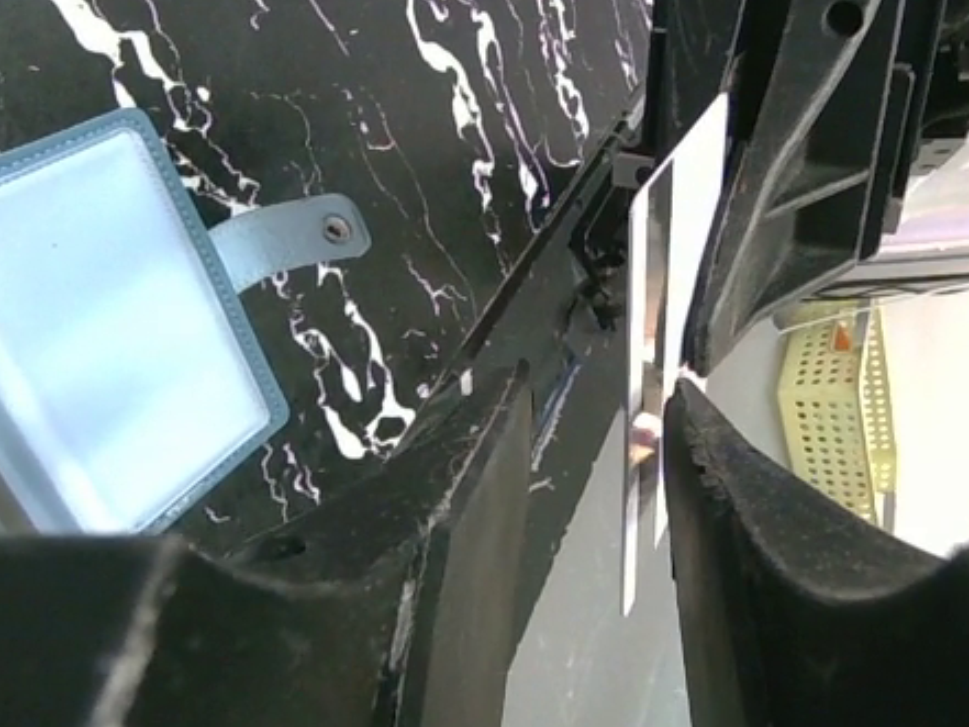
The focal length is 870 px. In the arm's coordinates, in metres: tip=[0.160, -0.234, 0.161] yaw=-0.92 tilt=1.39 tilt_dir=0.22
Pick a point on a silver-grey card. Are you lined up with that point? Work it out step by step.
Silver-grey card: pixel (660, 315)
Where the gripper would land if it went straight down: (59, 407)
Error right in the image ≈ 0.000 m
Error up in the image ≈ 0.011 m
Image right, in the arm's axes = (cos(yaw), sin(yaw)) = (cos(-0.92), sin(-0.92)) = (0.606, -0.796)
Image up, in the arm's axes = (-sin(yaw), cos(yaw)) = (0.796, 0.606)
Move = error right · image right + error up · image up = 0.000 · (0.606, -0.796) + 0.011 · (0.796, 0.606) = (0.009, 0.007) m
Goal = tip + move = (0.160, -0.234) + (0.009, 0.007) = (0.169, -0.227) m
Length of the move = √(0.009² + 0.007²) = 0.011 m
Lined up (within 0.02 m)? 0.011 < 0.02, so yes
